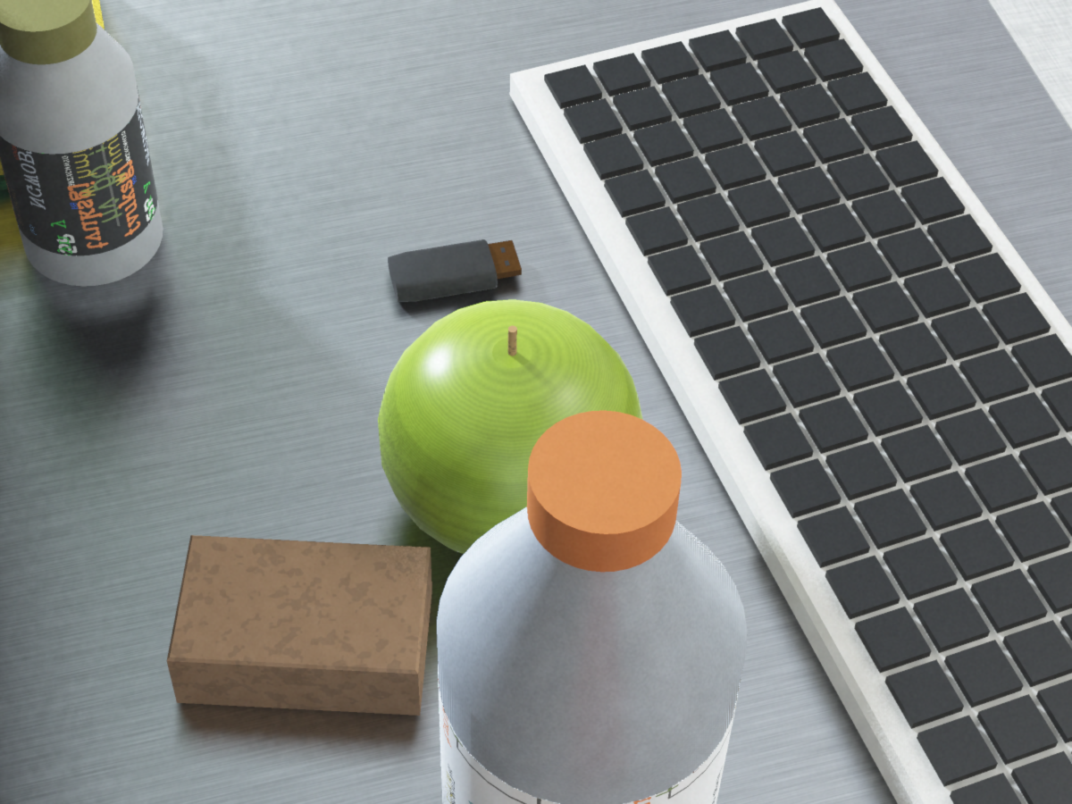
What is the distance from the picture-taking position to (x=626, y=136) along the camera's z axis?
2.240 feet

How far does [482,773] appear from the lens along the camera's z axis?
0.425m

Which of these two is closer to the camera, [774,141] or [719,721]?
[719,721]

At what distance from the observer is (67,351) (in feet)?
2.094

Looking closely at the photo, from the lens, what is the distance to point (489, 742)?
41.2cm

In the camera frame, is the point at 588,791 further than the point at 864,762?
No

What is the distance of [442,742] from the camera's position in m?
0.449

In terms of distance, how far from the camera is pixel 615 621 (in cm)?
39.1

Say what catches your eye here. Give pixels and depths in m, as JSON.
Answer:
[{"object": "bottle", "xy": [590, 635], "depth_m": 0.392}, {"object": "plug", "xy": [452, 269], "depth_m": 0.653}]

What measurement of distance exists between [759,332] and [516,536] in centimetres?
24.3

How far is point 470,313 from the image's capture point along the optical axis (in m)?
0.564

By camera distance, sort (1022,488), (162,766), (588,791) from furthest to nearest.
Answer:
1. (1022,488)
2. (162,766)
3. (588,791)

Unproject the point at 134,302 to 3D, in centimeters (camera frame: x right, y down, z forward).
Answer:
(-13.4, -3.3, 65.2)

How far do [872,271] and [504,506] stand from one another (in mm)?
174

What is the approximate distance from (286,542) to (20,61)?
0.169m

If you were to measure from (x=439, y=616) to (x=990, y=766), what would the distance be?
0.188m

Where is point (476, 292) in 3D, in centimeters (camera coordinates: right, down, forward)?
(-2.0, -3.7, 65.8)

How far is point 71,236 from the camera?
63.7 centimetres
